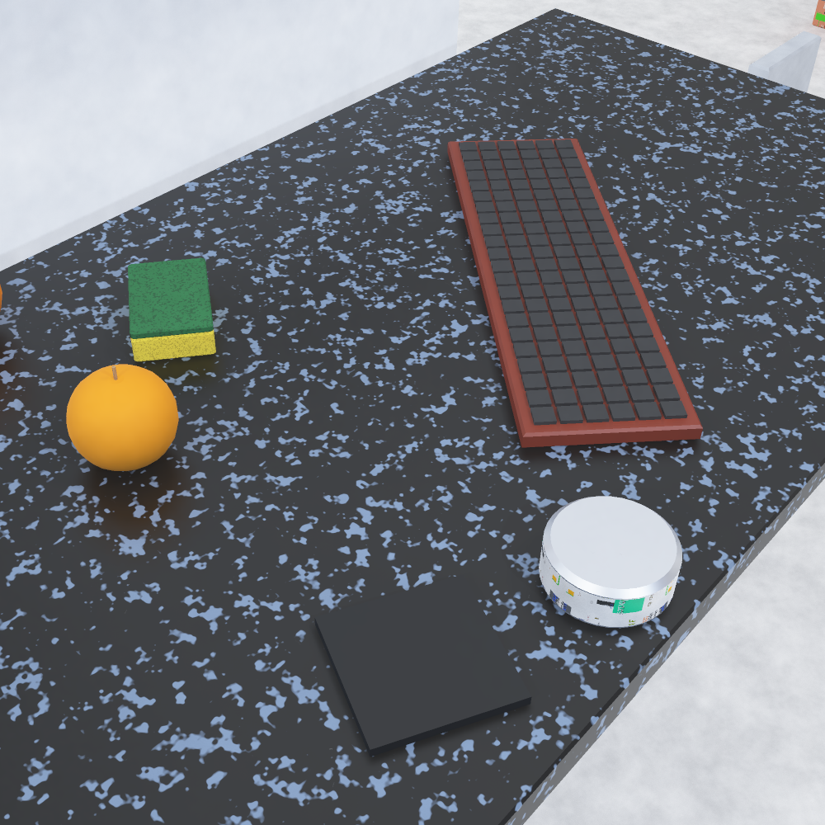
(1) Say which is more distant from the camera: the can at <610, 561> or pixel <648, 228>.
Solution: Pixel <648, 228>.
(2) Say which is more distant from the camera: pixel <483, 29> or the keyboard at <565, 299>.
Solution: Pixel <483, 29>.
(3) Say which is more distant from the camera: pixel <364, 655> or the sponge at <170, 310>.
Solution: The sponge at <170, 310>.
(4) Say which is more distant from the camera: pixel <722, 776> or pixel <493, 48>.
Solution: Pixel <722, 776>.
